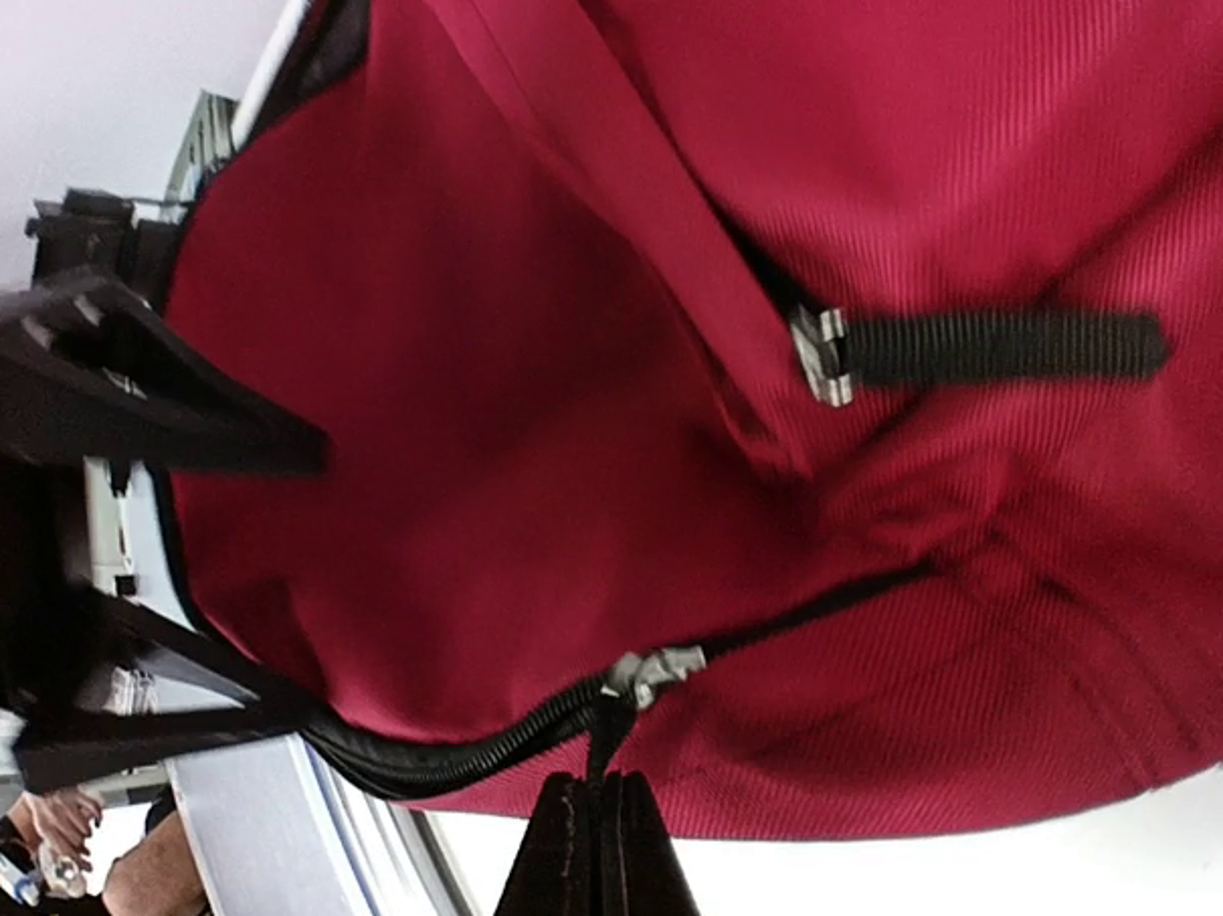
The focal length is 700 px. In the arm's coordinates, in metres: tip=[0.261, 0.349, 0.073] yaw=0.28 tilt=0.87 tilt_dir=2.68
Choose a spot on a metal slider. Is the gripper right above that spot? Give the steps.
Metal slider: pixel (647, 672)
Going straight down, the gripper lands at: (730, 742)
Offset right in the image: about -0.014 m
Offset up in the image: about 0.012 m
Image right, in the arm's axes = (cos(yaw), sin(yaw)) = (cos(0.28), sin(0.28)) = (0.961, 0.276)
Image up, in the arm's axes = (-sin(yaw), cos(yaw)) = (-0.276, 0.961)
Move = offset right * image right + offset up * image up = -0.014 * (0.961, 0.276) + 0.012 * (-0.276, 0.961) = (-0.017, 0.008) m
Target = tip + move = (0.261, 0.349) + (-0.017, 0.008) = (0.244, 0.357) m
Length of the move = sqrt((-0.017)^2 + 0.008^2) = 0.019 m
Lined up (within 0.02 m)? 0.019 < 0.02, so yes
